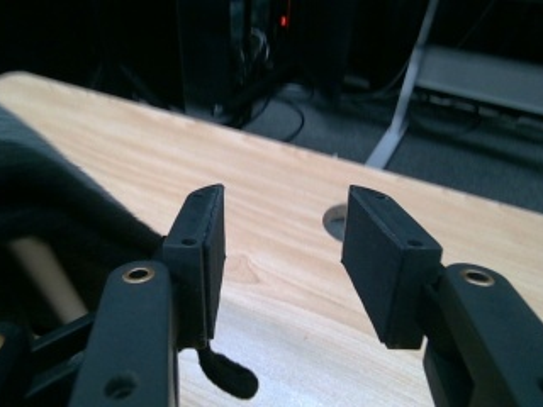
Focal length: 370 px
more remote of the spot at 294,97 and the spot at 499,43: the spot at 294,97
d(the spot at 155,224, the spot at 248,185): 9.4 centimeters
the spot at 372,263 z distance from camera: 8.8 centimeters
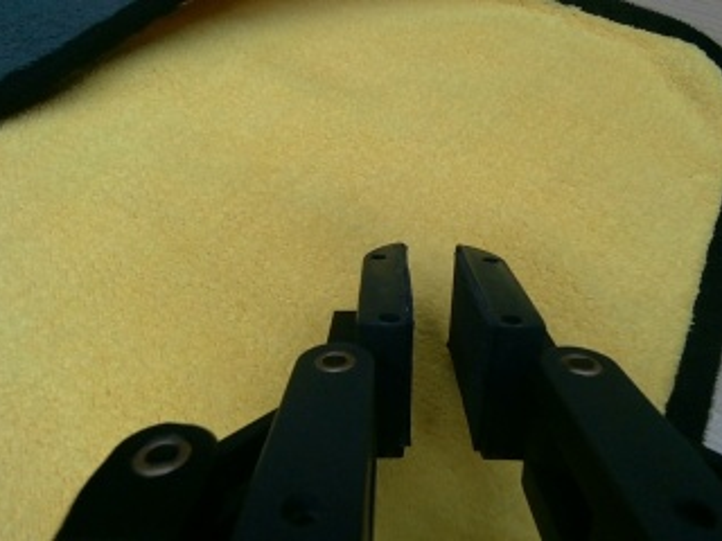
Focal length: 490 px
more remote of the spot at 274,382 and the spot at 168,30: the spot at 168,30
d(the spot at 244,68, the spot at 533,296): 11.8 centimeters
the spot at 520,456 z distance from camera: 7.6 centimeters
